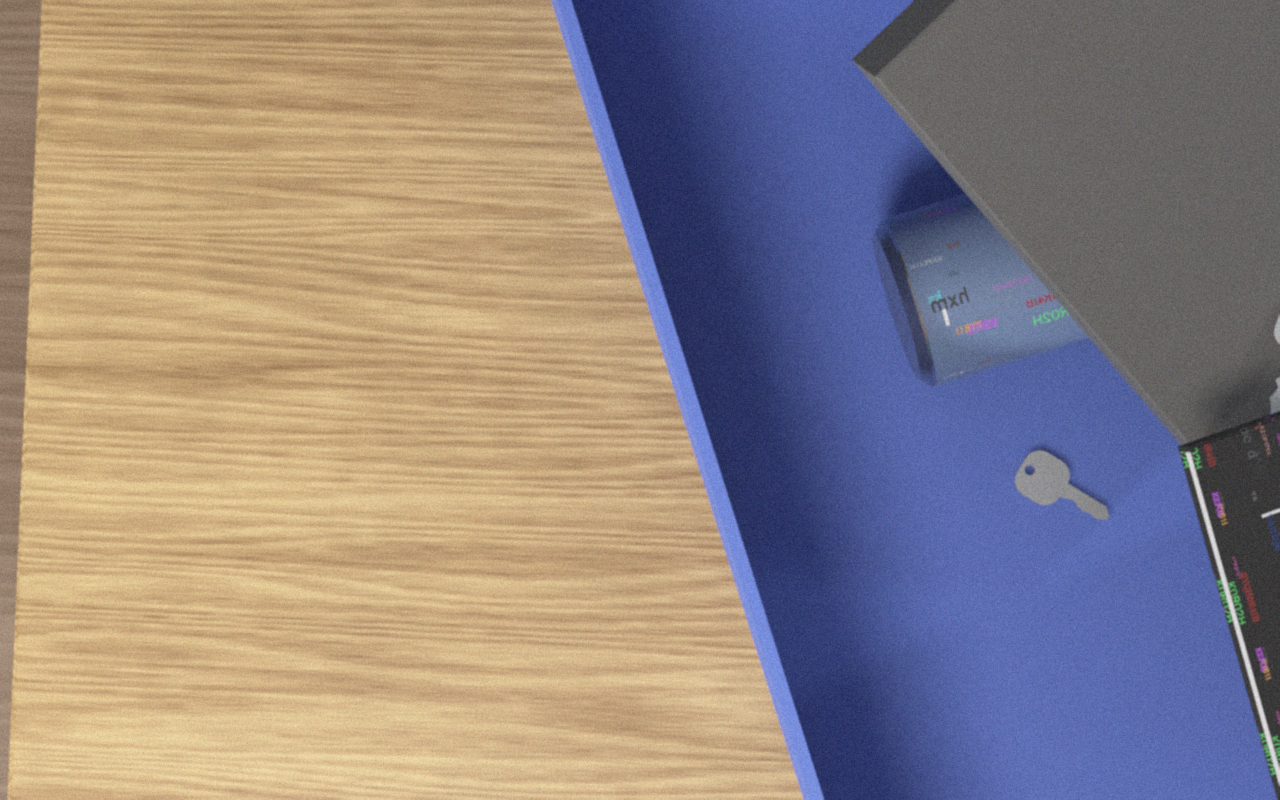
Prompt: In this picture, how far from the camera is the key @ (1053,484)?
[A] 3.23 m [B] 1.21 m [C] 1.98 m
Response: B

Prompt: How far into the scene is the spot at (329,271), counting from the camera?
[A] 0.28 m [B] 1.22 m [C] 0.59 m
Response: B

Prompt: What's the depth of the spot at (605,75) in this frame?
[A] 2.47 m [B] 1.22 m
Response: B

